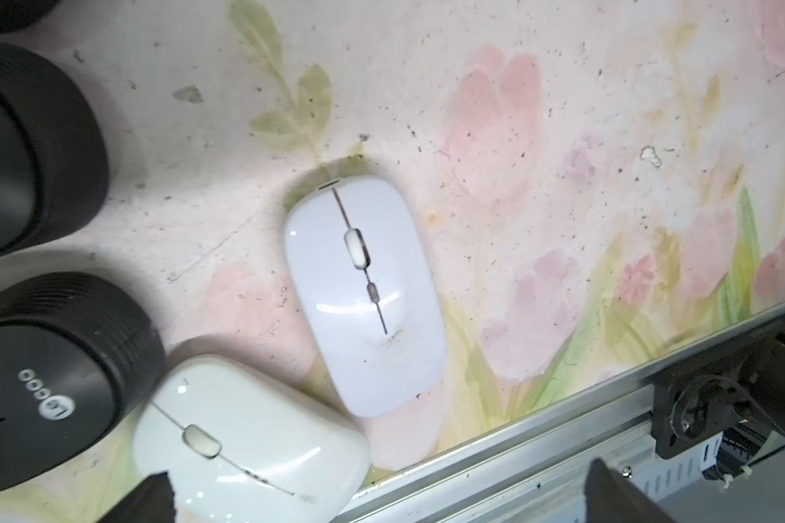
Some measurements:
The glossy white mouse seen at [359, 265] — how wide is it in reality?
2.2 in.

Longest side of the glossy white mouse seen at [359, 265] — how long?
4.2 in.

